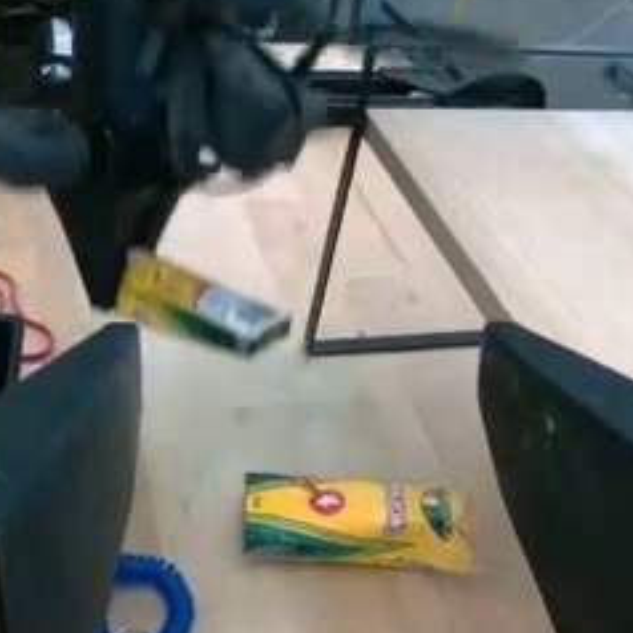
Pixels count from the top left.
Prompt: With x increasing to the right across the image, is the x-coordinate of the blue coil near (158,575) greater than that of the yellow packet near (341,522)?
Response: no

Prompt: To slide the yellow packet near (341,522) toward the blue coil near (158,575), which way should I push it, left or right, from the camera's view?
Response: left

